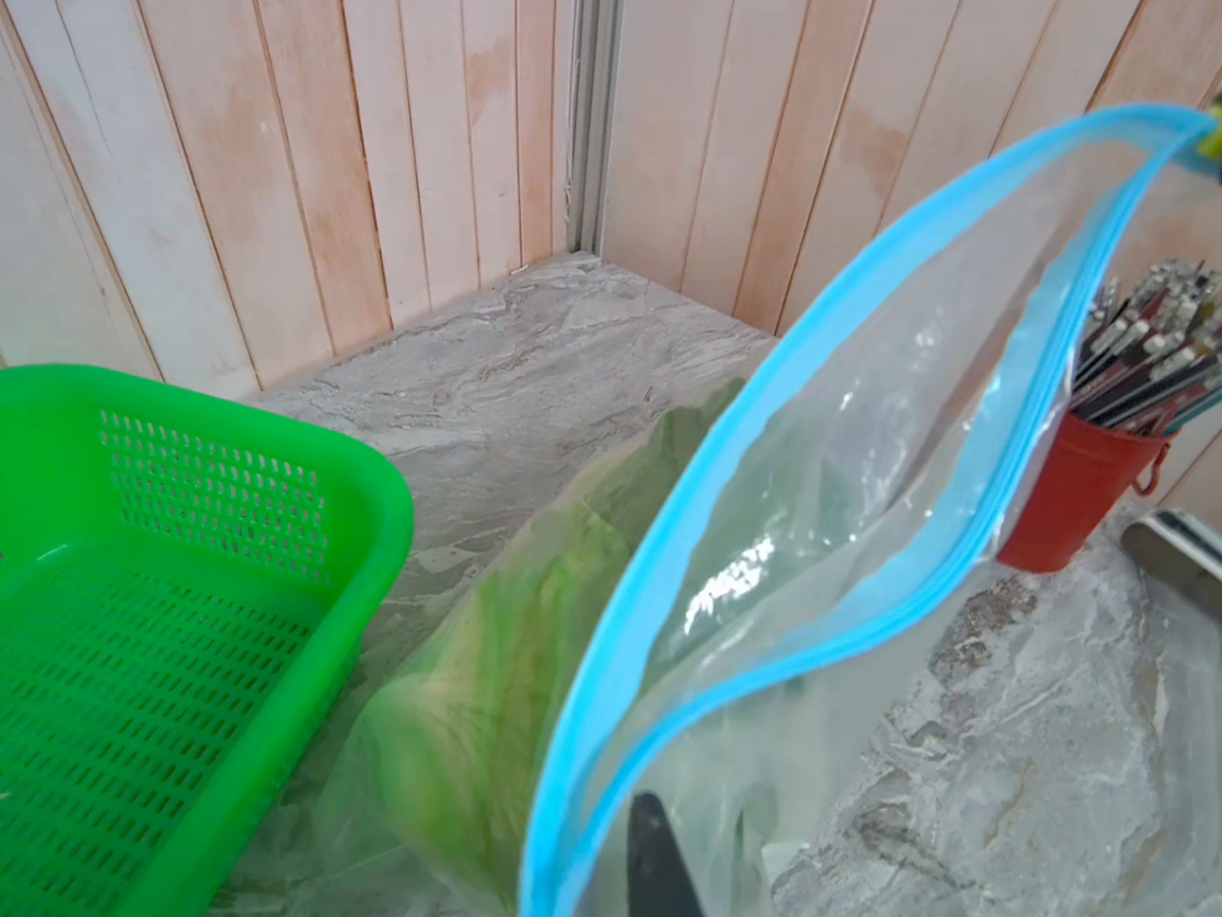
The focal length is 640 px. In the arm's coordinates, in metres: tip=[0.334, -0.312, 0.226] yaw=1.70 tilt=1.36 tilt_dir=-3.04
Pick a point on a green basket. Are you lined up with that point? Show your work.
Green basket: at (55, 584)
Spot straight below the gripper: below the image
Error right in the image ~ -0.291 m
Error up in the image ~ 0.191 m
Image right, in the arm's axes = (cos(yaw), sin(yaw)) = (cos(1.70), sin(1.70)) = (-0.129, 0.992)
Image up, in the arm's axes = (-sin(yaw), cos(yaw)) = (-0.992, -0.129)
Move = error right * image right + error up * image up = -0.291 * (-0.129, 0.992) + 0.191 * (-0.992, -0.129) = (-0.152, -0.313) m
Goal = tip + move = (0.334, -0.312) + (-0.152, -0.313) = (0.182, -0.625) m
Distance to move = sqrt((-0.152)**2 + (-0.313)**2) = 0.348 m
Lined up (within 0.02 m)? 0.348 >= 0.02, so no
